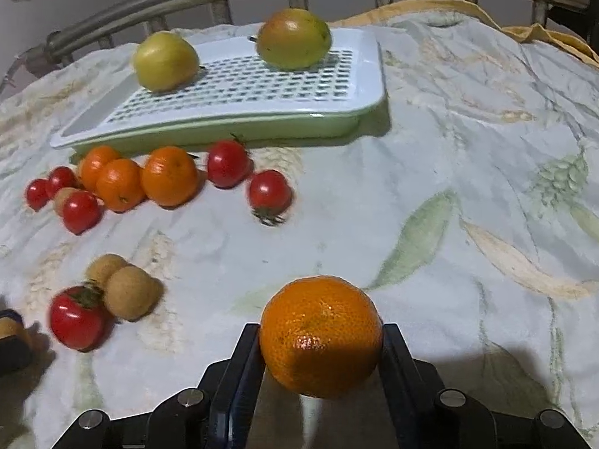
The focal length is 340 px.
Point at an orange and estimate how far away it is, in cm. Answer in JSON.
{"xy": [321, 326], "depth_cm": 10.0}
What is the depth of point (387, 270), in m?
0.16
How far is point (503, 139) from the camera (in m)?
0.23
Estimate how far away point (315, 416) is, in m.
0.12
